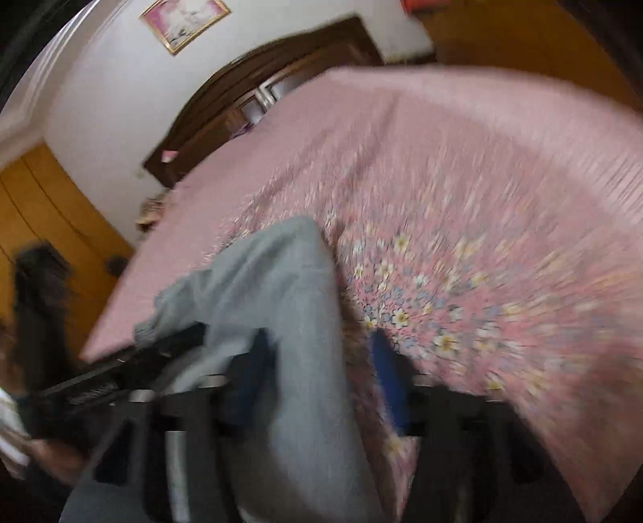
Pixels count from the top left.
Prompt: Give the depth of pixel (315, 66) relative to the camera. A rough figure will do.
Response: 1.3 meters

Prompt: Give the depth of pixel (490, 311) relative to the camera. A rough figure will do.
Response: 0.1 meters

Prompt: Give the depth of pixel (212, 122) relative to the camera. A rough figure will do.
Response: 1.5 meters

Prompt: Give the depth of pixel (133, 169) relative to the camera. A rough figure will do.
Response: 1.6 meters

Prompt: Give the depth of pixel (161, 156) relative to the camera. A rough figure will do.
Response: 1.6 meters

